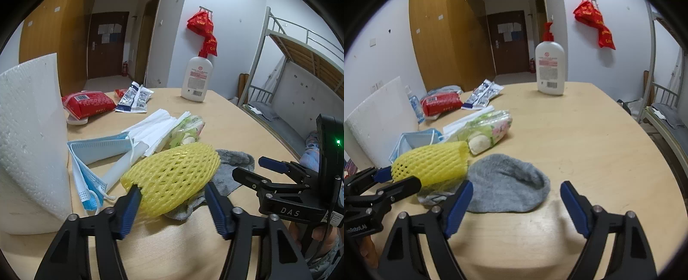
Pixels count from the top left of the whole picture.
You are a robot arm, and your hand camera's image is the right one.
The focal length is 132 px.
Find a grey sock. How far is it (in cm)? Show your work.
Pixel: (507, 190)
Edges: (508, 155), (508, 213)
Size in pixels = 213 − 155 = 58 px
Real size ≈ 6.4 cm
Depth = focal length × real size ÷ size in pixels = 132 × 6.4 ÷ 58 = 14.6 cm
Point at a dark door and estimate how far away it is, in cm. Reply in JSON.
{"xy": [509, 41], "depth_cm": 285.8}
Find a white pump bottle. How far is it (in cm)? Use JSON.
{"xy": [550, 64], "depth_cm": 27.1}
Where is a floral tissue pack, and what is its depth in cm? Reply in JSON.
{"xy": [490, 129], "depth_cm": 19.1}
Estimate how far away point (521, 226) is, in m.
0.118
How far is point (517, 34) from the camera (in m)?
2.717
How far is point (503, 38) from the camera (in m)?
2.796
